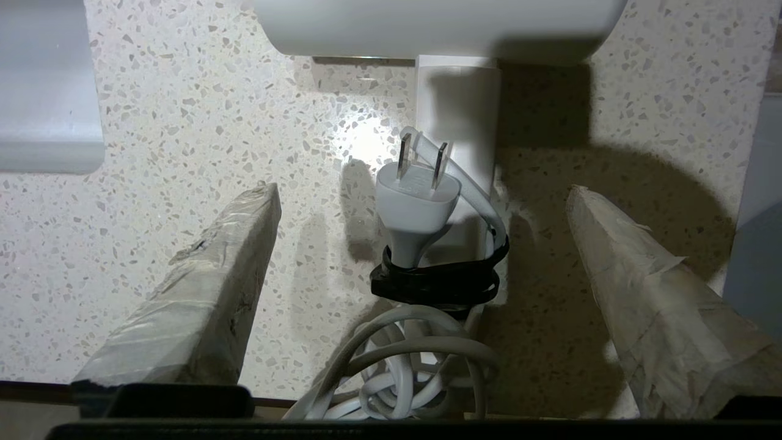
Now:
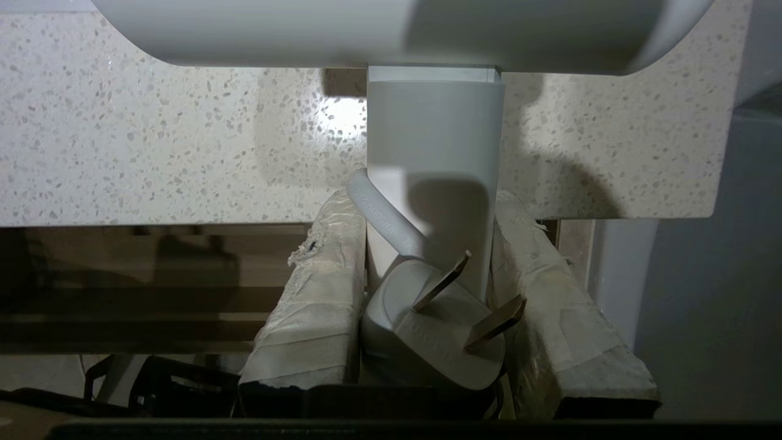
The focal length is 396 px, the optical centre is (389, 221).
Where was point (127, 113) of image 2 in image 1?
[32, 275]
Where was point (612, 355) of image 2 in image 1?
on the gripper
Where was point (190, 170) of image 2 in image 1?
[97, 334]
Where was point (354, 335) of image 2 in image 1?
on the gripper
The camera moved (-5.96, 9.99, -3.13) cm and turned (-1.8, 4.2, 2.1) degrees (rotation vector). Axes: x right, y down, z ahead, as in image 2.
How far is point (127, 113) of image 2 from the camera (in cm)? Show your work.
In image 1: (32, 275)
Lens distortion: small
Without the rotation = (32, 275) rotated by (1.8, -4.2, -2.1) degrees = (-20, 280)
Disparity in y = 280 - 113 = 167 px
Pixels from centre = 280 - 221 = 59 px
Depth = (focal length · move down - pixels from centre · move ahead) / disparity = (396 · 9.99 - 59 · (-3.13)) / 167 = (3956.04 - (-184.67)) / 167 = 4140.71 / 167 = 24.8 cm
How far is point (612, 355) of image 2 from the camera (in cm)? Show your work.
In image 1: it moves with the camera, so can't triangulate
Depth by eye ≈ 7.7 cm
